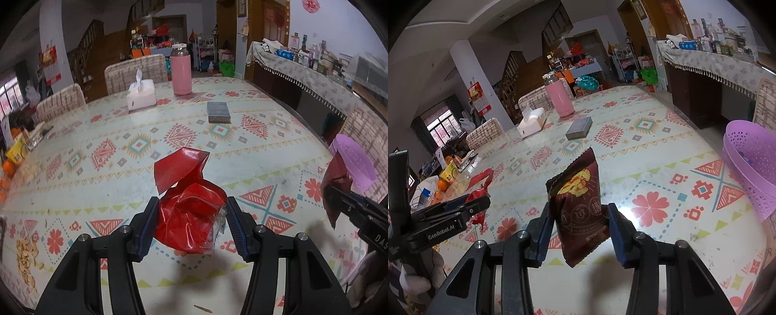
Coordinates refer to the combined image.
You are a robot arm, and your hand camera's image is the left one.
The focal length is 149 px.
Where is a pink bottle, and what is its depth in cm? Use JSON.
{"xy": [181, 70], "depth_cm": 42.2}
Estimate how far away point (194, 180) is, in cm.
12.5
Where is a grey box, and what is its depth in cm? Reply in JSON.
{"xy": [218, 111], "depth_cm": 36.1}
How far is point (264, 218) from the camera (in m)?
0.190
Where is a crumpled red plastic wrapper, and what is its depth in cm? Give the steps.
Pixel: (189, 213)
Edge pixels: (159, 200), (226, 201)
Apparent size = sqrt((226 - 159)^2 + (201 - 200)^2) = 67 px
Physical size: about 5.2 cm
Depth = focal length * physical size / apparent size = 149 * 5.2 / 67 = 11.6 cm
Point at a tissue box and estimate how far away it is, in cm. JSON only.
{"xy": [141, 95], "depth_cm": 40.4}
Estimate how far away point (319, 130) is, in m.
1.245
